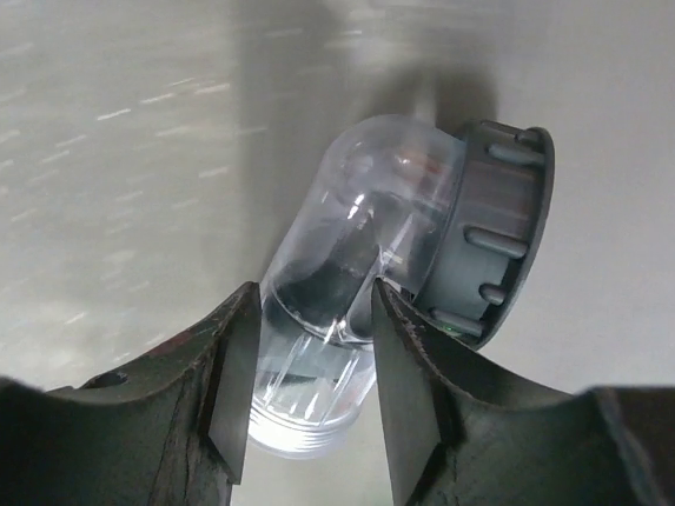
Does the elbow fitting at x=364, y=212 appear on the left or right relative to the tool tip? Right
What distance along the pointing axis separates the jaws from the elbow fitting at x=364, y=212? 1.2 cm
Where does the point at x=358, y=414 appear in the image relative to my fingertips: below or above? Below
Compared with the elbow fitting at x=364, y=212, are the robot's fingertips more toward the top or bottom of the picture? Bottom
